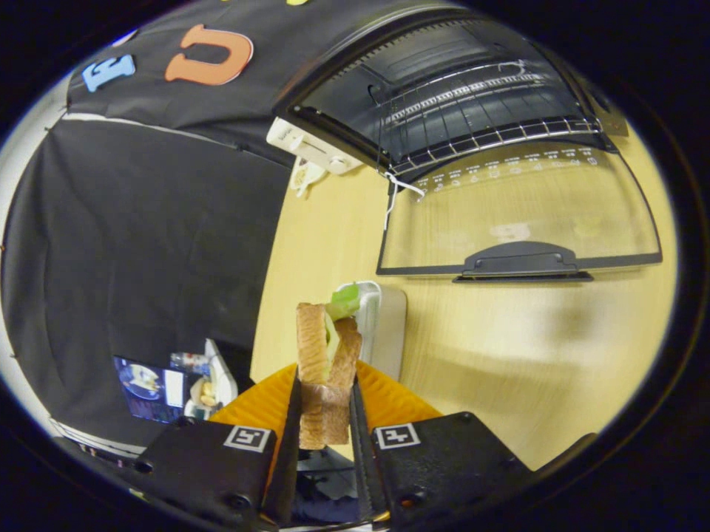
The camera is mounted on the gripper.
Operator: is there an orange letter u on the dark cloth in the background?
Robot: yes, there's an orange letter u on the dark cloth.
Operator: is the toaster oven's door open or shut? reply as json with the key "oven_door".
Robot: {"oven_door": "open"}
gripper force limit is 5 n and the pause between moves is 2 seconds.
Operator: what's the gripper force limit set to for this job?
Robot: 5 n
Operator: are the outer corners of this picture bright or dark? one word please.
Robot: dark
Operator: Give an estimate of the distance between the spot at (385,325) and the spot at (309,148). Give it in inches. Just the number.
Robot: 12.5
